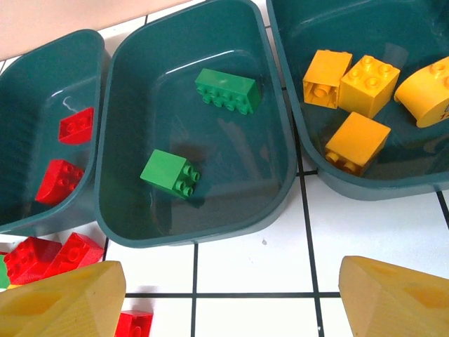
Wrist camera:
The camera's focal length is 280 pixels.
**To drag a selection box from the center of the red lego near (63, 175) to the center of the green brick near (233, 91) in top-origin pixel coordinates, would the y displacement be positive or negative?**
negative

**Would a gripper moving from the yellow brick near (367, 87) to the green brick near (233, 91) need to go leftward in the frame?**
yes

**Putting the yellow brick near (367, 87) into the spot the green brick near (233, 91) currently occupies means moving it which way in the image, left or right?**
left

